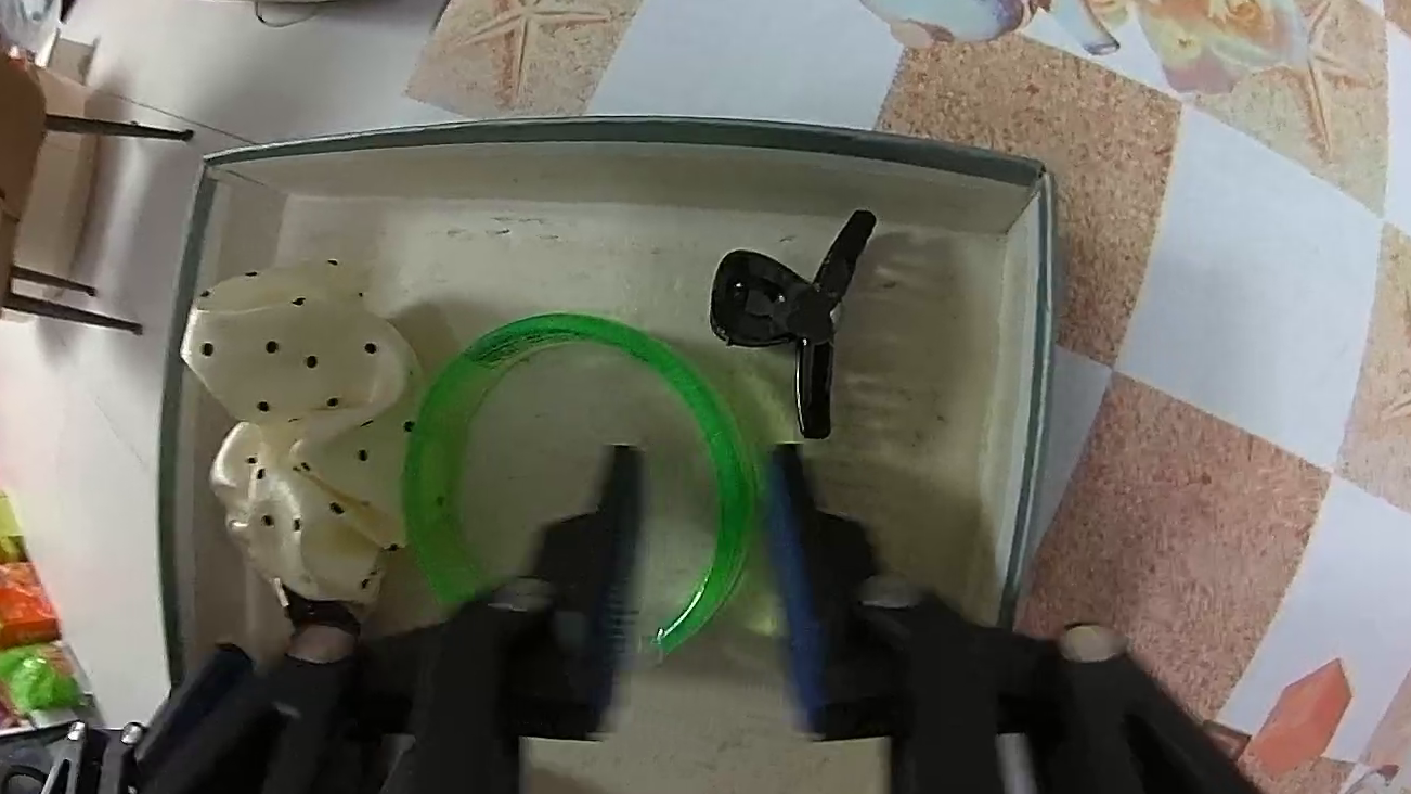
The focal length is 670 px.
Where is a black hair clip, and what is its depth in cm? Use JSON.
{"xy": [762, 306], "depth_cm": 11.9}
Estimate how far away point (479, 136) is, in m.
0.125
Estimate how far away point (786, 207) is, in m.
0.130
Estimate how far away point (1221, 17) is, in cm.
11.4
